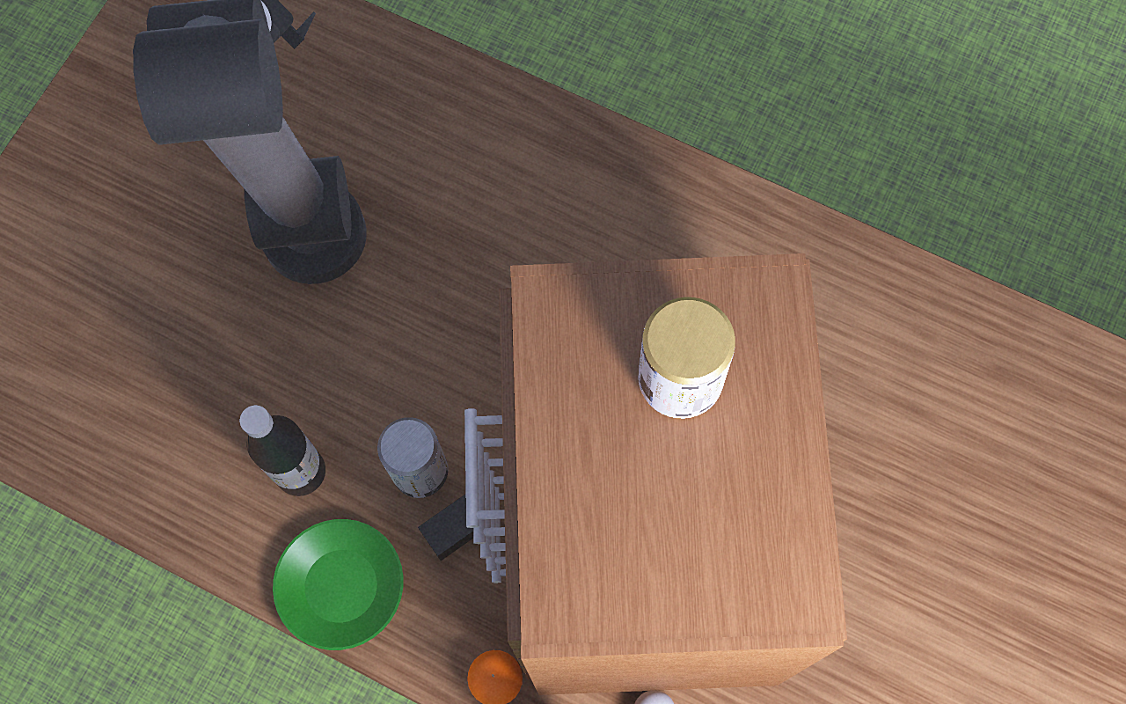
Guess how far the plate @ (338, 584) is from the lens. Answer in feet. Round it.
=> 5 ft
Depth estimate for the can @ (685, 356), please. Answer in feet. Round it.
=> 4 ft
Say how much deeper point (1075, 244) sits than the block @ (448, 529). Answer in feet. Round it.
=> 3 ft
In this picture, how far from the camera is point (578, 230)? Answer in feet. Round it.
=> 6 ft
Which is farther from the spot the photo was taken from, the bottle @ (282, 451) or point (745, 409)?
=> The bottle @ (282, 451)
